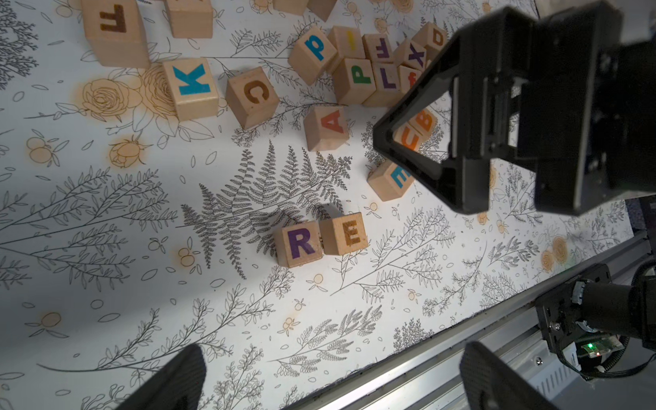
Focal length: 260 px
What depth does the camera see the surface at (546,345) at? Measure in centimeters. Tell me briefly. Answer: The surface at (546,345) lies at roughly 35.6 cm from the camera.
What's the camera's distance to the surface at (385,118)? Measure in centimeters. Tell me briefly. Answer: In camera coordinates, the surface at (385,118) has a depth of 15.7 cm.
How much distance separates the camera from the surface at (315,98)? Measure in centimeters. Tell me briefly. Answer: Along the camera's viewing axis, the surface at (315,98) is 26.2 cm out.
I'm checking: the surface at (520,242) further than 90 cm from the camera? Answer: Nope
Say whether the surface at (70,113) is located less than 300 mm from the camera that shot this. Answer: Yep
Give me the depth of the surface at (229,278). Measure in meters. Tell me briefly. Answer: The surface at (229,278) has a depth from the camera of 0.210 m.
